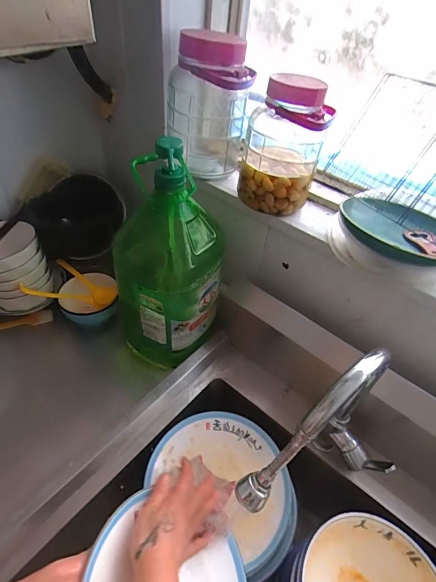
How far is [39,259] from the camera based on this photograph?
0.76 m

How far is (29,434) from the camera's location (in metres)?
0.66

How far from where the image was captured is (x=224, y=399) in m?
0.69

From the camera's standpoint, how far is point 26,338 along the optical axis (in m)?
0.81

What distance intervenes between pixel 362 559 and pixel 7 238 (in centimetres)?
86.8

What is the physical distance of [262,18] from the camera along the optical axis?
2.27 meters

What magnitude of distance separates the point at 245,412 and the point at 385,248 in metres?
0.39

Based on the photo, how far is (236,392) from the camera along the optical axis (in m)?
0.71

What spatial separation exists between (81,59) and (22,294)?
0.48 meters

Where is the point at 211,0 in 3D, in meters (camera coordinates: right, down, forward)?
(-0.013, -0.547, 0.647)

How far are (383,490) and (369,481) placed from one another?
0.02 metres

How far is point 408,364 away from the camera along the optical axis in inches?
24.28

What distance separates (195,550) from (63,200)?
793mm

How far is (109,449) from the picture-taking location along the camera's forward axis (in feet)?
1.95

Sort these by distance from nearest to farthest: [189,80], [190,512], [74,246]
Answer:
[190,512]
[189,80]
[74,246]

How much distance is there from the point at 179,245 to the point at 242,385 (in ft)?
1.11

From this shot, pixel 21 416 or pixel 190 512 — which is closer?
pixel 190 512

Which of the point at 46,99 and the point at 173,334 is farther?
the point at 46,99

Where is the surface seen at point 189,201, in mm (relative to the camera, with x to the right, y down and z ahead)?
(-48, -151, 580)

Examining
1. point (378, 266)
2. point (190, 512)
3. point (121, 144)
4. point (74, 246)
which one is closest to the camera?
point (190, 512)

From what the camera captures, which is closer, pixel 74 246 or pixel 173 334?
pixel 173 334

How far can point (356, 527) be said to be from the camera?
520 millimetres

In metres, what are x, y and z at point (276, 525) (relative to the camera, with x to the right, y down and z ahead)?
(0.093, 0.368, 0.540)
